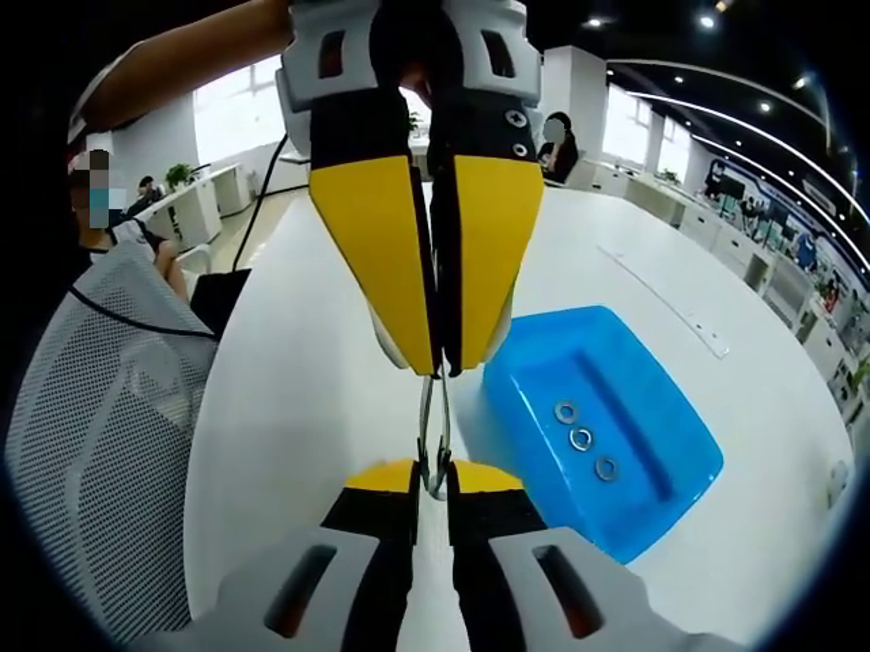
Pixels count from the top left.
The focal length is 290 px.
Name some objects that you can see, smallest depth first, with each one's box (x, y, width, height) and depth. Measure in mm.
1. metal ring: [504, 109, 23, 19], 55 mm
2. metal ring: [594, 456, 23, 26], 159 mm
3. metal ring: [570, 428, 23, 24], 174 mm
4. blue plastic tray: [484, 307, 239, 257], 177 mm
5. metal ring: [555, 401, 23, 24], 199 mm

